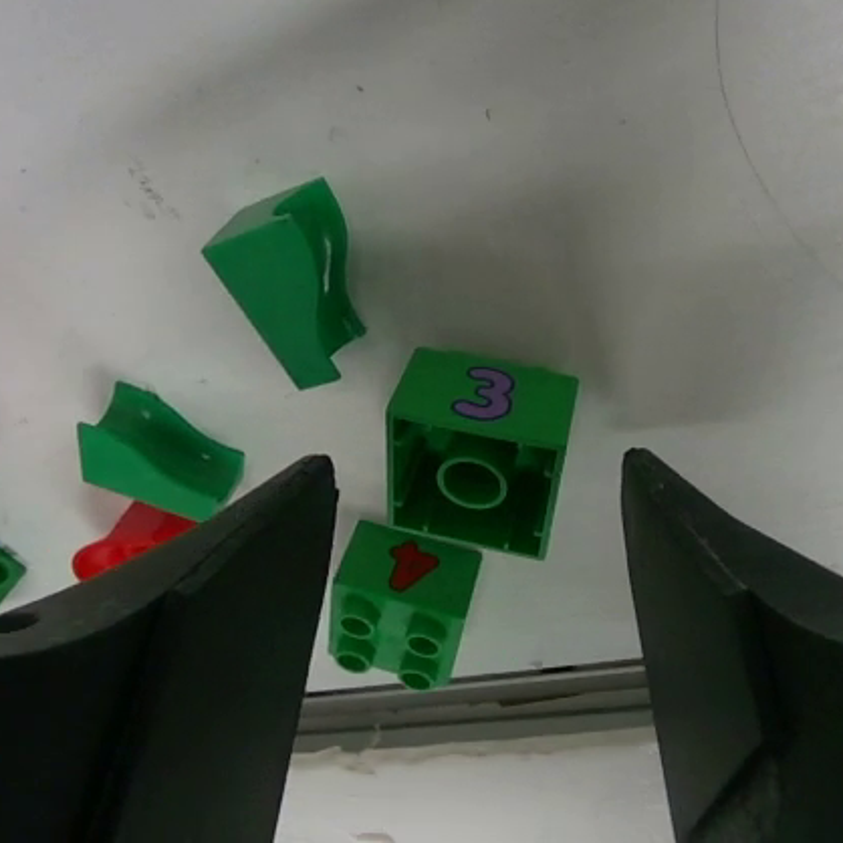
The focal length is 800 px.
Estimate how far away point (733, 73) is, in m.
0.114
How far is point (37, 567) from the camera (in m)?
0.239
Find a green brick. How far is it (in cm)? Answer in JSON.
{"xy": [476, 428], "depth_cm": 13.5}
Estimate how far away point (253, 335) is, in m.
0.164
